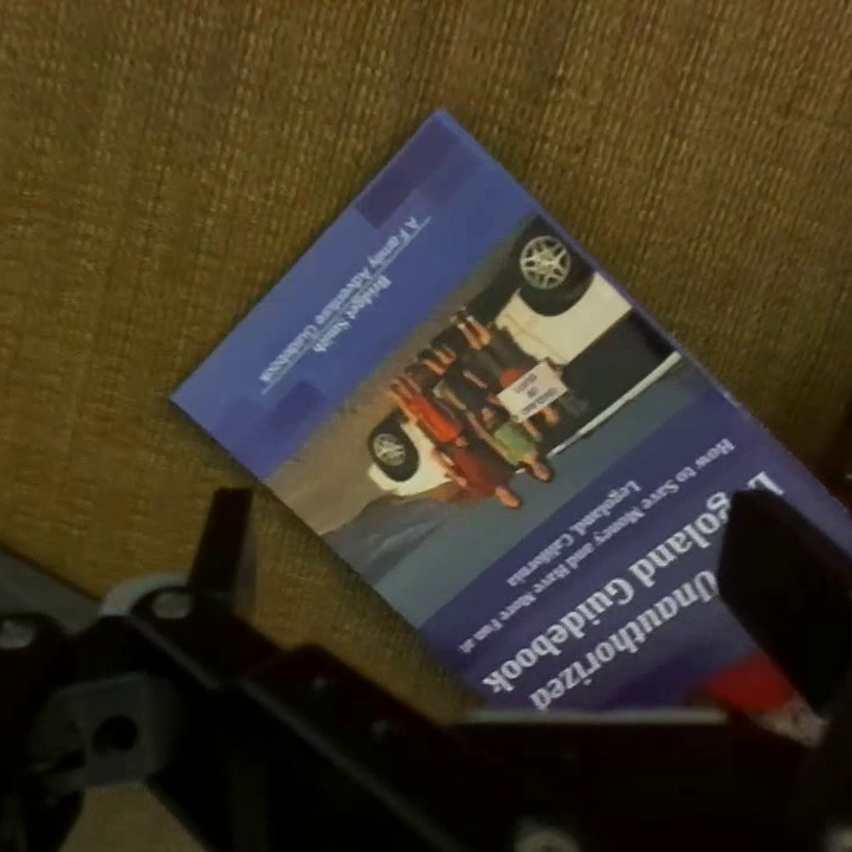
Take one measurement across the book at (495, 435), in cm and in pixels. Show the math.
Real size ≈ 26.1 cm
Edges: (306, 252), (781, 713)
Size in the image = √((781 − 306)² + (713 − 252)²) = 662 px
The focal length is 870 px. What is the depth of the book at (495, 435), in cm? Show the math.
Distance = focal length × real size / size in the image = 870 × 26.1 / 662 = 34.3 cm
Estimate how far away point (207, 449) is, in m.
0.366
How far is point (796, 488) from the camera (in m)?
0.306
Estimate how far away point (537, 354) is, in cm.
33.0
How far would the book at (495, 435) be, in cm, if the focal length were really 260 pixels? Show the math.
Distance = focal length × real size / size in the image = 260 × 26.1 / 662 = 10.3 cm
